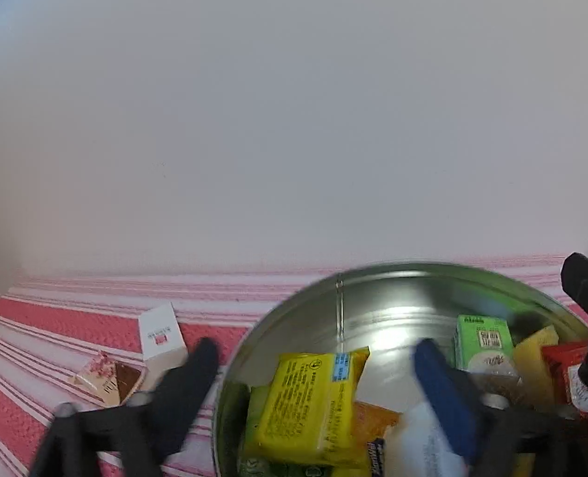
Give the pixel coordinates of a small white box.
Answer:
(161, 336)

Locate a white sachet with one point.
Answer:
[419, 469]

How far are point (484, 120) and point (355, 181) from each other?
178mm

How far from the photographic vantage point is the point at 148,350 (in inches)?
8.36

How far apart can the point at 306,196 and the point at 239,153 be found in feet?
0.30

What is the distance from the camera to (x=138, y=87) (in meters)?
0.27

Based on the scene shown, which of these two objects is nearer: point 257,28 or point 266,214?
point 257,28

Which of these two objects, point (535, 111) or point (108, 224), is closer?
point (535, 111)

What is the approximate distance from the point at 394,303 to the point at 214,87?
0.28 m

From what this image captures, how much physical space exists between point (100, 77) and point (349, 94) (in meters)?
0.31

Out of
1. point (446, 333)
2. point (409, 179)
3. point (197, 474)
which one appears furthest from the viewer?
point (409, 179)

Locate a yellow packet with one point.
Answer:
[308,408]

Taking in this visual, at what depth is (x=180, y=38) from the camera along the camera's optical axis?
24.6cm

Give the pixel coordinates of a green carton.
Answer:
(482, 343)

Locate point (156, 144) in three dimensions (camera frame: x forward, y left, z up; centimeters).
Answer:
(30.6, 16.6, 11.4)

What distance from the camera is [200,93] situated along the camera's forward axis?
0.28 metres

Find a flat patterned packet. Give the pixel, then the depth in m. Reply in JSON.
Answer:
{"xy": [110, 378], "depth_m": 0.176}

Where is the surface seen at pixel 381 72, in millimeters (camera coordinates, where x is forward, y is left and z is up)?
(254, -88, 175)

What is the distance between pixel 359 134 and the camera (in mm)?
291

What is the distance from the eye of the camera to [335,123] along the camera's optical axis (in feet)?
0.94

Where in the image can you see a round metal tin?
(340, 287)

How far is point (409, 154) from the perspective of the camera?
295mm

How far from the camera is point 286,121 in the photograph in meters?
0.29
